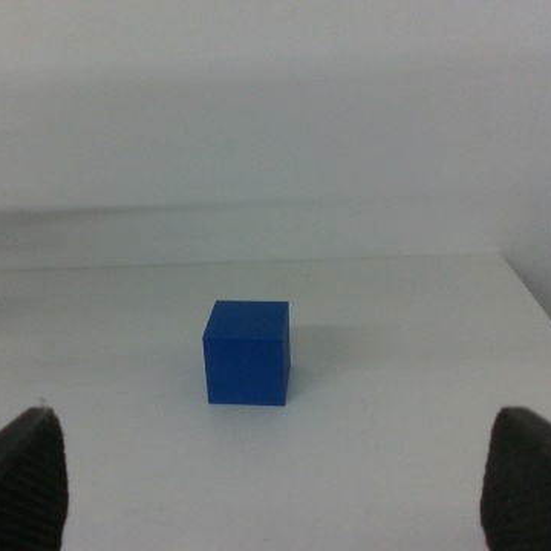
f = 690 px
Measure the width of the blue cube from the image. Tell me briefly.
About 53 mm.
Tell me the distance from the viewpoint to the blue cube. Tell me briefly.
The camera is 425 mm from the blue cube.
